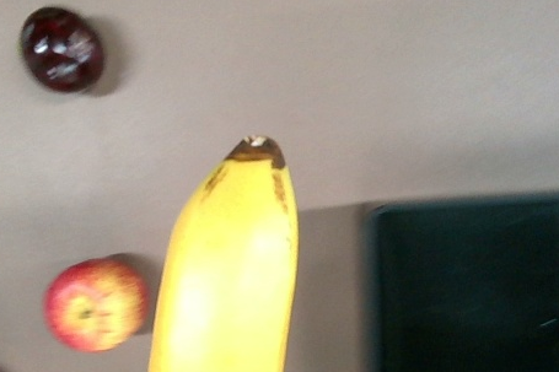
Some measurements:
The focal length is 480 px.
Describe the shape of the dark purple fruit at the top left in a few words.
rounded, slightly oval
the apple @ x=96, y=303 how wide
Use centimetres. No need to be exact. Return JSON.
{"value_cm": 8}
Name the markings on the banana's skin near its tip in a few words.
brown spots and streaks
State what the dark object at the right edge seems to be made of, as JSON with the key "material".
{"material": "plastic"}
